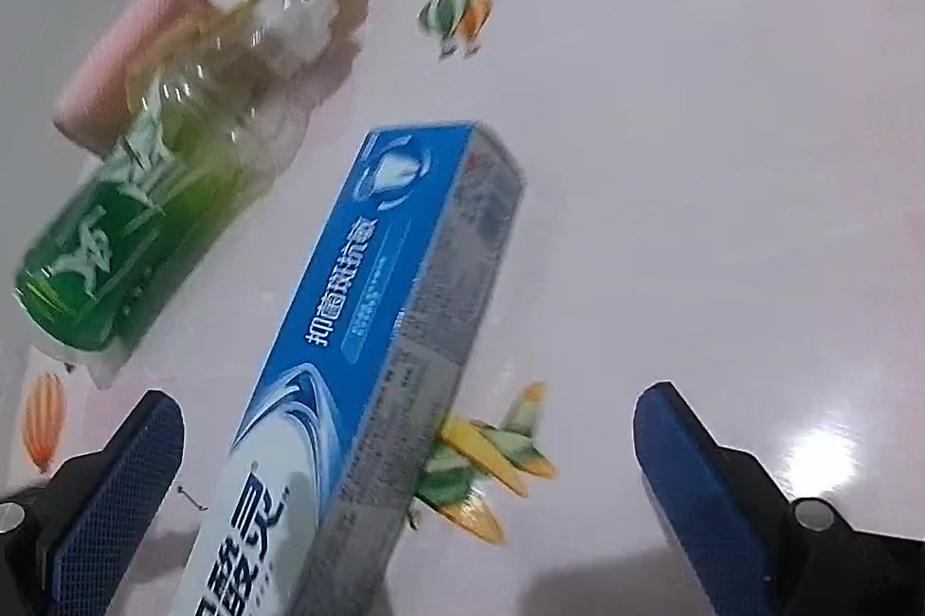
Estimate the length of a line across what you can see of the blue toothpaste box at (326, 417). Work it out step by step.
True size ~ 5.7 cm
Opposite edges: (254, 389), (426, 457)
Size in the image = sqrt((426 - 254)**2 + (457 - 389)**2) = 185 px
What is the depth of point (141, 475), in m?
0.090
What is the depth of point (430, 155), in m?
0.182
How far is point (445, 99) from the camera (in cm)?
24.2
